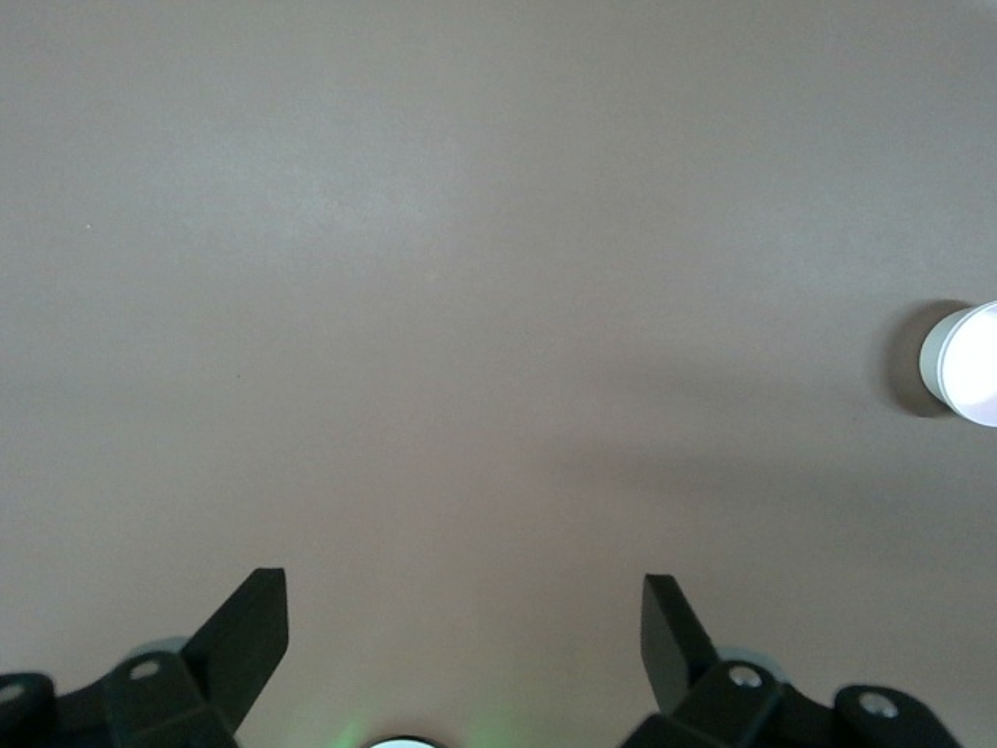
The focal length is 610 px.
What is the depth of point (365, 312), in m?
0.608
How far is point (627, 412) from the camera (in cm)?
62.1
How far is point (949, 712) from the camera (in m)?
0.667
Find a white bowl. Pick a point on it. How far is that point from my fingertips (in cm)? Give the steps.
Where the fingertips would meet: at (465, 609), depth ≈ 16.4 cm
White bowl: at (960, 346), depth ≈ 56.9 cm
Forward = object depth − fingertip depth = 56.9 − 16.4 = 40.5 cm
Right of the fingertips ≈ 44.5 cm
Down from the fingertips ≈ -9.5 cm
Total distance = √(forward² + right² + down²) = √(40.5² + 44.5² + (-9.5)²) = 60.9 cm
